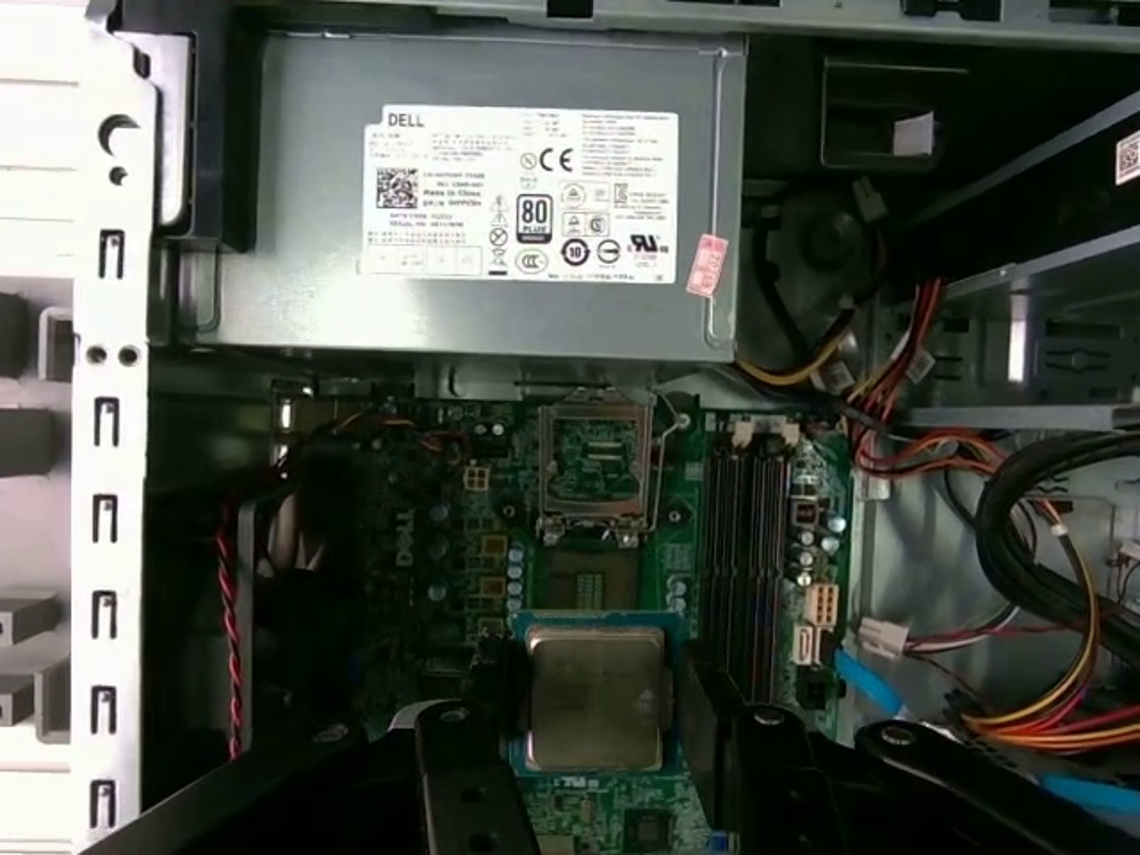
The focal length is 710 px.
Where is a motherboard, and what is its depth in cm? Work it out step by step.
Position in the image: (599, 529)
Edge pixels: (367, 622), (841, 622)
Size in pixels = 841 - 367 = 474 px
True size: about 21.4 cm
Depth = focal length * true size / size in pixels = 710 * 21.4 / 474 = 32.1 cm
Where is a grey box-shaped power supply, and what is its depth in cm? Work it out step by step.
Position in the image: (476, 191)
Edge pixels: (259, 182), (738, 201)
Size in pixels = sqrt((738 - 259)^2 + (201 - 182)^2) = 479 px
True size: about 12.0 cm
Depth = focal length * true size / size in pixels = 710 * 12.0 / 479 = 17.8 cm
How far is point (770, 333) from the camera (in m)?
0.33
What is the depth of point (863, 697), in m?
0.33
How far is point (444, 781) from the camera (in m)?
0.09
